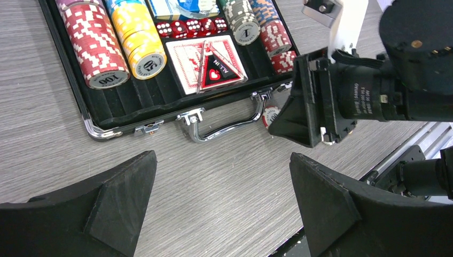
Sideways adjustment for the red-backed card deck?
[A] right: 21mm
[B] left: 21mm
[B]
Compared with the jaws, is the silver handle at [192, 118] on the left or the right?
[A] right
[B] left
[B]
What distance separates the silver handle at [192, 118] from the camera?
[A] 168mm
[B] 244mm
[B]
